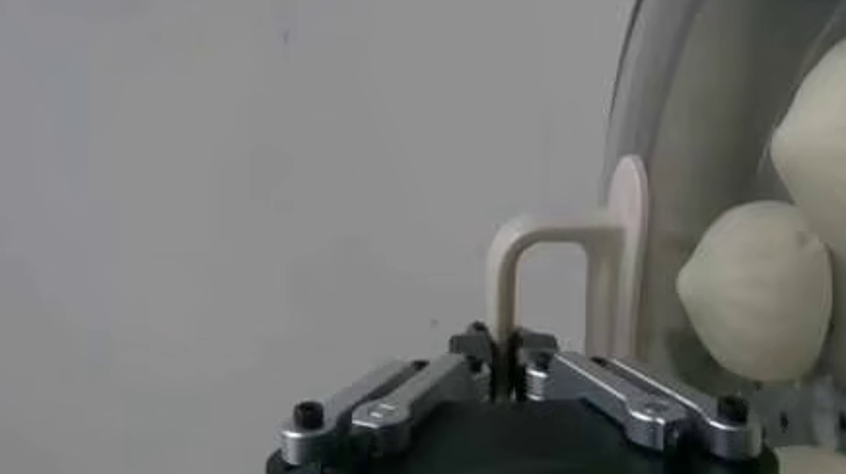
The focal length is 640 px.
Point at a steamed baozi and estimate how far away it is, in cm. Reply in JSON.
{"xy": [757, 274], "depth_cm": 25.7}
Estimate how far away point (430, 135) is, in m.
0.523
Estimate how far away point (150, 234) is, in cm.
53.1
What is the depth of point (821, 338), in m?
0.248
